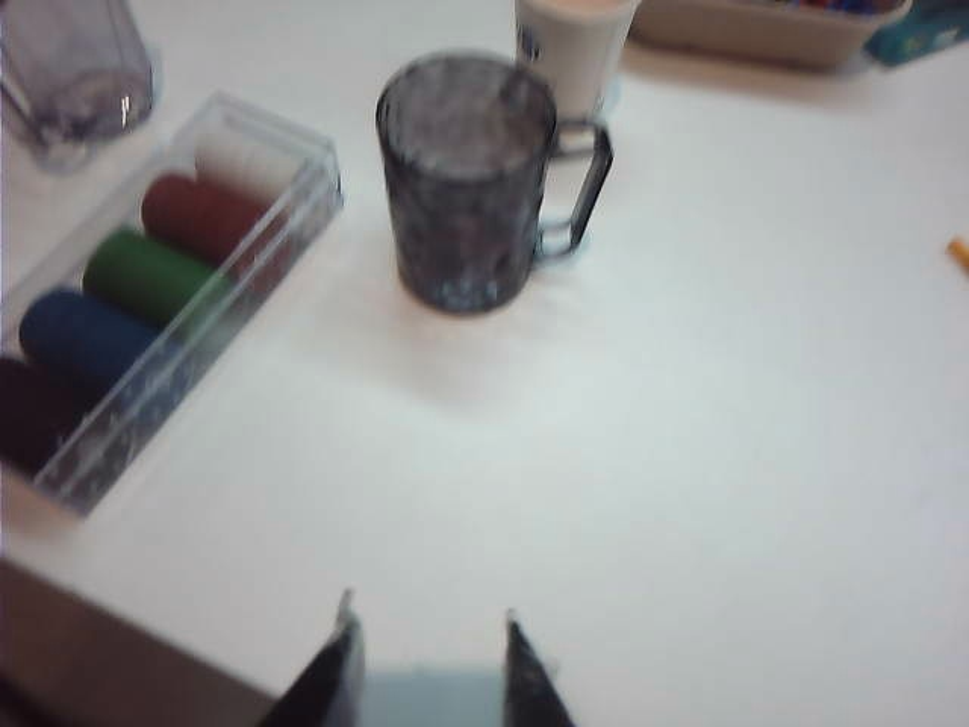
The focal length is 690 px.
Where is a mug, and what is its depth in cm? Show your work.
Position in the image: (473, 132)
Edge pixels: (482, 55), (517, 293)
Size in pixels = √((517 - 482)² + (293 - 55)²) = 241 px
Actual size ≈ 11.4 cm
Depth = focal length × actual size / size in pixels = 690 × 11.4 / 241 = 32.6 cm
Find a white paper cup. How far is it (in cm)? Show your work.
Position in the image: (570, 38)
Edge pixels: (518, 59), (618, 59)
Size in pixels = 618 - 518 = 100 px
Actual size ≈ 5.5 cm
Depth = focal length × actual size / size in pixels = 690 × 5.5 / 100 = 38.0 cm
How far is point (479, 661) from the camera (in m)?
0.278
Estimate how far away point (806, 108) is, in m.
0.448
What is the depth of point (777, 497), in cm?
31.9
